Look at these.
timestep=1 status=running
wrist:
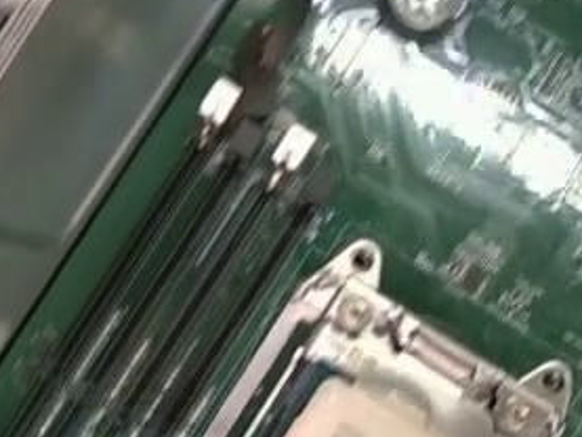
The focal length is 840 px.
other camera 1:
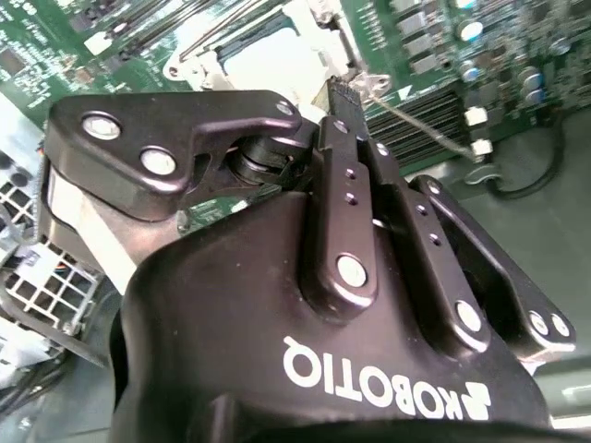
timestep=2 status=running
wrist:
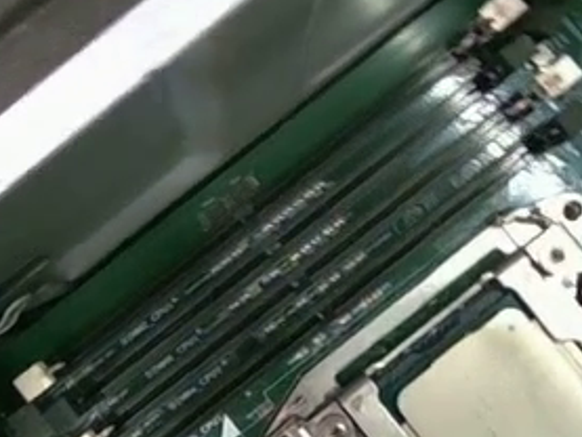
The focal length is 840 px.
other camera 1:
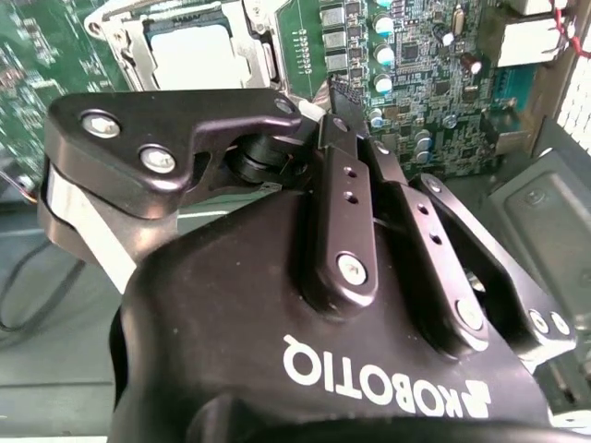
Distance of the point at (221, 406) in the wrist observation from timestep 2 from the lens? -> ~20.6 centimeters.
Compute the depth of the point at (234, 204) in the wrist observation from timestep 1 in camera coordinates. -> ~21.1 centimeters.
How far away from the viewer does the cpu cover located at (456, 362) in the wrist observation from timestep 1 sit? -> ~20.8 centimeters.
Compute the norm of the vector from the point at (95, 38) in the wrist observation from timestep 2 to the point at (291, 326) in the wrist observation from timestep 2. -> ~15.0 centimeters.
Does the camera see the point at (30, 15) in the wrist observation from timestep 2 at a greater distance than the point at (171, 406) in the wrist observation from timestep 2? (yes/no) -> No.
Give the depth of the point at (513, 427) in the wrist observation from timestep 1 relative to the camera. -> ~20.7 centimeters.
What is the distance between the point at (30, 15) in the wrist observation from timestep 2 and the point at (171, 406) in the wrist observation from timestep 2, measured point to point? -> ~15.6 centimeters.
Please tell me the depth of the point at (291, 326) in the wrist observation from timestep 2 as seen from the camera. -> ~21.0 centimeters.
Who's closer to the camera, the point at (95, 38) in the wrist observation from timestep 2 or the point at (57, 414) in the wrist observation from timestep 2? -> The point at (95, 38) in the wrist observation from timestep 2.
